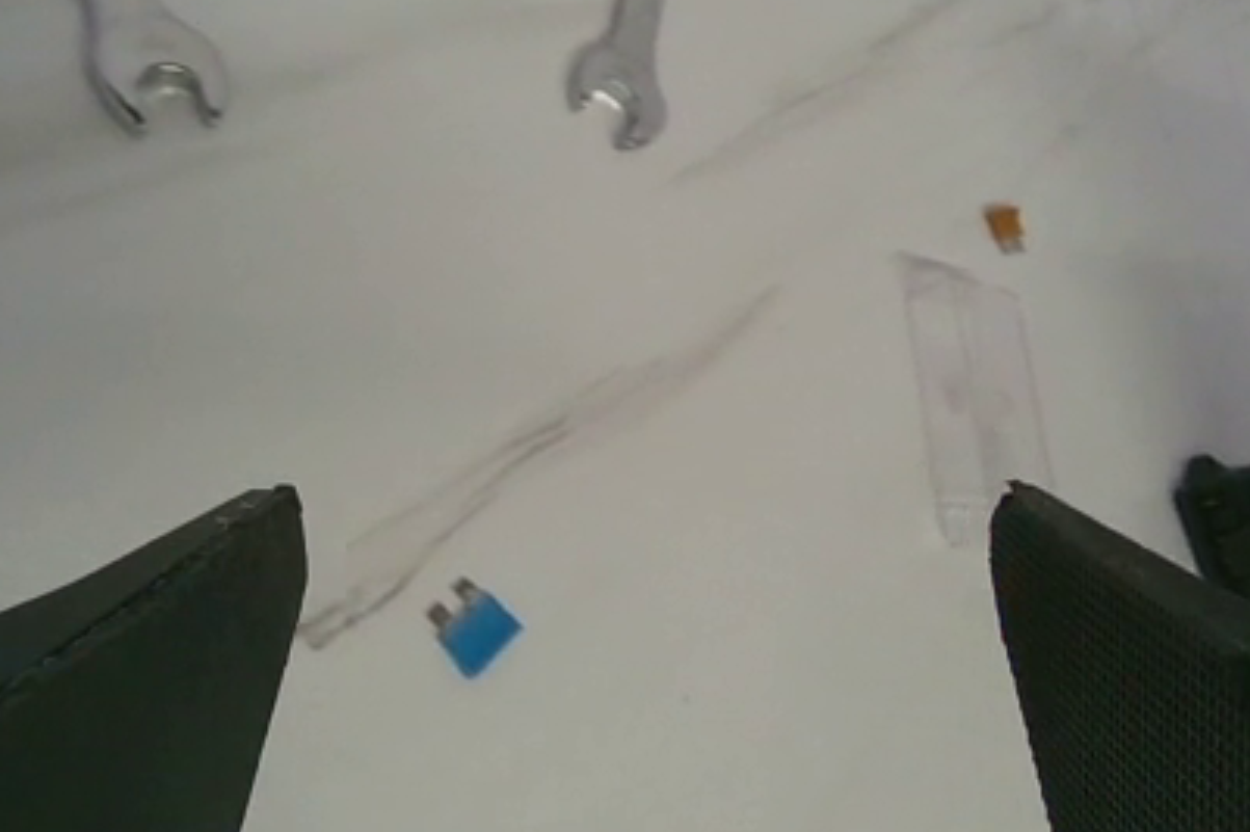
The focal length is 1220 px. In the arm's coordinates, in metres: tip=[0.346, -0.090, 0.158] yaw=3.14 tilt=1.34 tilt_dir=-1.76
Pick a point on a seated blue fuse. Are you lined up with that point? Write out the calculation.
Seated blue fuse: at (475, 631)
Spot straight below the gripper: (192, 655)
Gap right in the image ~ 0.067 m
Gap up in the image ~ 0.012 m
Image right, in the arm's axes = (cos(yaw), sin(yaw)) = (cos(3.14), sin(3.14)) = (-1.000, 0.002)
Image up, in the arm's axes = (-sin(yaw), cos(yaw)) = (-0.002, -1.000)
Move = gap right * image right + gap up * image up = 0.067 * (-1.000, 0.002) + 0.012 * (-0.002, -1.000) = (-0.067, -0.012) m
Goal = tip + move = (0.346, -0.090) + (-0.067, -0.012) = (0.279, -0.102) m
Length of the move = sqrt((-0.067)**2 + (-0.012)**2) = 0.068 m
Lined up (within 0.02 m)? 0.068 >= 0.02, so no
